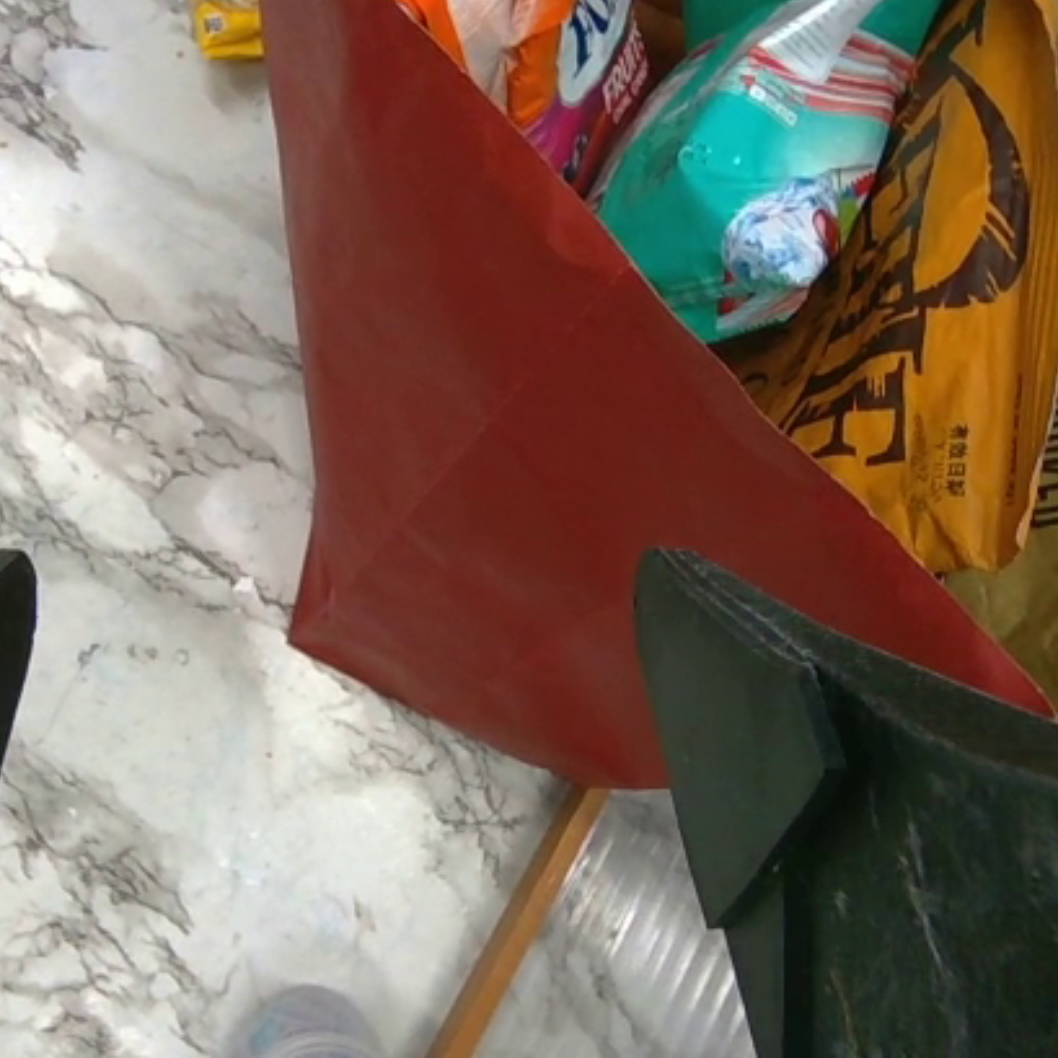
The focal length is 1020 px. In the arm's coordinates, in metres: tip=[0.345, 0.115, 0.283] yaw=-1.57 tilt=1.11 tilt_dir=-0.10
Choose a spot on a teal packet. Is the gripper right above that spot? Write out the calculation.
Teal packet: at (733, 190)
Going straight down, the gripper lands at: (217, 634)
Offset right in the picture ≈ 0.121 m
Offset up in the picture ≈ 0.109 m
Picture right, in the arm's axes = (cos(yaw), sin(yaw)) = (cos(-1.57), sin(-1.57)) = (0.001, -1.000)
Picture up, in the arm's axes = (-sin(yaw), cos(yaw)) = (1.000, 0.001)
Move = offset right × picture right + offset up × picture up = 0.121 × (0.001, -1.000) + 0.109 × (1.000, 0.001) = (0.109, -0.121) m
Target = tip + move = (0.345, 0.115) + (0.109, -0.121) = (0.454, -0.006) m
Length of the move = √(0.109² + (-0.121)²) = 0.163 m
Lined up (within 0.02 m)? 0.163 ≥ 0.02, so no
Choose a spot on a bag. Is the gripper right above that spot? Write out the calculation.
Bag: at (521, 425)
Going straight down, the gripper lands at: (217, 634)
Offset right in the picture ≈ 0.054 m
Offset up in the picture ≈ 0.039 m
Picture right, in the arm's axes = (cos(yaw), sin(yaw)) = (cos(-1.57), sin(-1.57)) = (0.001, -1.000)
Picture up, in the arm's axes = (-sin(yaw), cos(yaw)) = (1.000, 0.001)
Move = offset right × picture right + offset up × picture up = 0.054 × (0.001, -1.000) + 0.039 × (1.000, 0.001) = (0.039, -0.054) m
Target = tip + move = (0.345, 0.115) + (0.039, -0.054) = (0.384, 0.061) m
Length of the move = √(0.039² + (-0.054)²) = 0.067 m
Lined up (within 0.02 m)? 0.067 ≥ 0.02, so no
